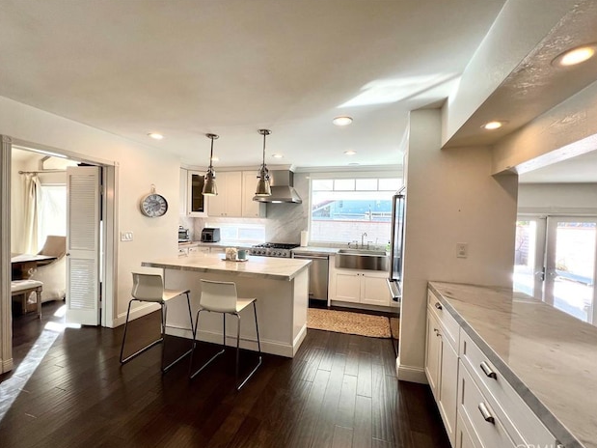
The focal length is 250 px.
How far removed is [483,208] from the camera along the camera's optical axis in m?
2.10

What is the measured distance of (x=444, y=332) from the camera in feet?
5.70

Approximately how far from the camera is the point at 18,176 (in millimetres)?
4685

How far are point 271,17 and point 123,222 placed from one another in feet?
10.3

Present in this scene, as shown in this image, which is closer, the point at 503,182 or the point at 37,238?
the point at 503,182

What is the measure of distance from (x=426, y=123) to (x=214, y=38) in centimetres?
176

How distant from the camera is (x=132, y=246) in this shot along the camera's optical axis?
346 centimetres

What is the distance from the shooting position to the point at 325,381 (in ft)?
7.31

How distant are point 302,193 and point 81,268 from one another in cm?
351

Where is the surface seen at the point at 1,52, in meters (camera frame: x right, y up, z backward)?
(-1.83, 1.06, -1.62)

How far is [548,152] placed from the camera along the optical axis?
1382mm

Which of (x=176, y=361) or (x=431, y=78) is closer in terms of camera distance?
(x=431, y=78)

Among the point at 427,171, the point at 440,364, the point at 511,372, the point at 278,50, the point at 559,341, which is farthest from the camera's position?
the point at 427,171

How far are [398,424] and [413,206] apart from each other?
1667mm

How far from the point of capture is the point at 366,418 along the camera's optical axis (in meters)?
1.81

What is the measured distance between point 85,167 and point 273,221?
2972 millimetres

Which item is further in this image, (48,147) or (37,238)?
(37,238)

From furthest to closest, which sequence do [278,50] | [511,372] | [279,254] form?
1. [279,254]
2. [278,50]
3. [511,372]

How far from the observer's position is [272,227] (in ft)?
17.0

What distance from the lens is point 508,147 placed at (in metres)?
1.79

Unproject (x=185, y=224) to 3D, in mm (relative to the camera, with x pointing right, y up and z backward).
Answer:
(-2389, -15, -5459)

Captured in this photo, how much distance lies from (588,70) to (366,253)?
10.8 feet

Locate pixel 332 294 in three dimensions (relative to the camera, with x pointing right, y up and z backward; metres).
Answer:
(0.56, -1.17, -4.19)
